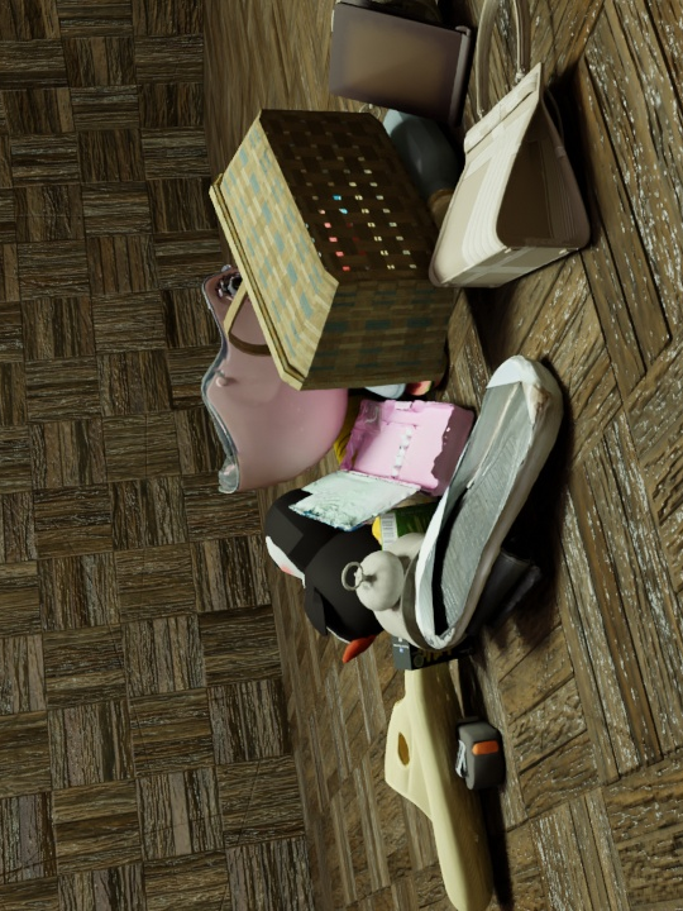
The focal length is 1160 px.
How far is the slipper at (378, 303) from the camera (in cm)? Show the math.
Edges: (367, 189), (367, 388)
True size parallel to the image plane: about 20.2 cm
Size in the image = 388 - 189 = 199 px
Depth = focal length * true size / size in the image = 1160 * 20.2 / 199 = 117.7 cm
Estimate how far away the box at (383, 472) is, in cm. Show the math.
Edges: (434, 401), (344, 531)
True size parallel to the image plane: about 15.0 cm
Size in the image = sqrt((434 - 344)^2 + (531 - 401)^2) = 158 px
Depth = focal length * true size / size in the image = 1160 * 15.0 / 158 = 110.1 cm
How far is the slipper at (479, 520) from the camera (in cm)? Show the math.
Edges: (541, 364), (425, 641)
True size parallel to the image plane: about 23.0 cm
Size in the image = sqrt((541 - 425)^2 + (641 - 364)^2) = 300 px
Depth = focal length * true size / size in the image = 1160 * 23.0 / 300 = 88.9 cm
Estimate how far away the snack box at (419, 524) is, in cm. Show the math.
Edges: (395, 509), (438, 664)
True size parallel to the image plane: about 15.0 cm
Size in the image = sqrt((438 - 395)^2 + (664 - 509)^2) = 161 px
Depth = focal length * true size / size in the image = 1160 * 15.0 / 161 = 108.1 cm
